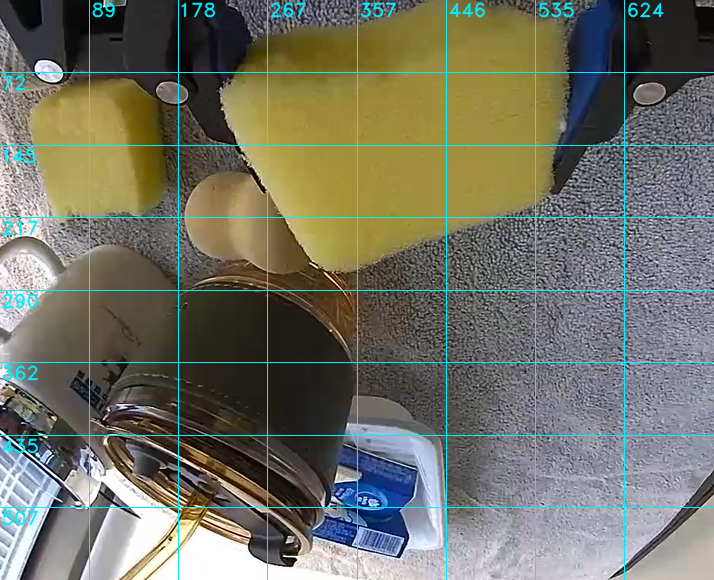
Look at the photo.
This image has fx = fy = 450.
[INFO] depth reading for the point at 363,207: 9 cm
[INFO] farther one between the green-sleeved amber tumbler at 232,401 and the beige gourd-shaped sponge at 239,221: the beige gourd-shaped sponge
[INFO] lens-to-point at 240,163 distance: 18 cm
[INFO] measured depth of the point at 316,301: 18 cm
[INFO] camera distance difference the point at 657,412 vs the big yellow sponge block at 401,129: 14 cm
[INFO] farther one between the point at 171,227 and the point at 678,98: the point at 171,227
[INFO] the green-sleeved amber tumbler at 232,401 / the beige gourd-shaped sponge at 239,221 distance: 6 cm
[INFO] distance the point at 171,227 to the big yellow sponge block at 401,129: 16 cm
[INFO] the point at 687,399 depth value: 21 cm
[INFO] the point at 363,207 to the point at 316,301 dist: 9 cm
